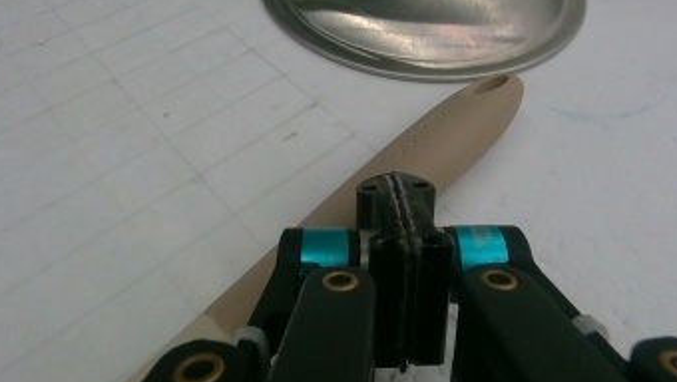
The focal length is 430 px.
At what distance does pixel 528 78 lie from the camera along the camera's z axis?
6.34 inches

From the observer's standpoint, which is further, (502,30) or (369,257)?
(502,30)

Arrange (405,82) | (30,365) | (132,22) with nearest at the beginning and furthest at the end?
1. (30,365)
2. (405,82)
3. (132,22)

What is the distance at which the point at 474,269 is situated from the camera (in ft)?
0.227

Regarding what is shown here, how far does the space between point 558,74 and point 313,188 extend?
105 millimetres

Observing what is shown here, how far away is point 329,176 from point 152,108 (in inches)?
2.69

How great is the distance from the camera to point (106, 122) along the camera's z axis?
0.484 feet

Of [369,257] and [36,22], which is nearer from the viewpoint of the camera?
[369,257]

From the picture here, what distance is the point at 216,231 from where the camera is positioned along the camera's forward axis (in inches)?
4.84

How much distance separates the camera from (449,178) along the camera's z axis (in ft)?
0.385

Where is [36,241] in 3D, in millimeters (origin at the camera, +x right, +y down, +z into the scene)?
(-84, 14, 121)

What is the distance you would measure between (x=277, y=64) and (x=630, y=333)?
14.0 centimetres

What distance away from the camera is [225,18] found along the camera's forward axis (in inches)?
7.14

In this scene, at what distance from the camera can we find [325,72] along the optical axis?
0.162 m

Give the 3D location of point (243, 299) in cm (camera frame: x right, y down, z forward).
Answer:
(-2.0, 2.4, 9.4)

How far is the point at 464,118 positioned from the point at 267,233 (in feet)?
0.218

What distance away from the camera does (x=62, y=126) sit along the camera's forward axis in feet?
0.479

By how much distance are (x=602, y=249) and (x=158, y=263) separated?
12.3 centimetres

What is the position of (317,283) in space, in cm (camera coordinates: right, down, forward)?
(-0.3, 1.4, 6.7)

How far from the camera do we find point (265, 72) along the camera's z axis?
162 millimetres

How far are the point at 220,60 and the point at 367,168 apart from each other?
8.3 cm

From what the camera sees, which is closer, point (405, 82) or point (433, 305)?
point (433, 305)

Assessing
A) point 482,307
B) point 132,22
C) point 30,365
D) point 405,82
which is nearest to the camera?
point 482,307
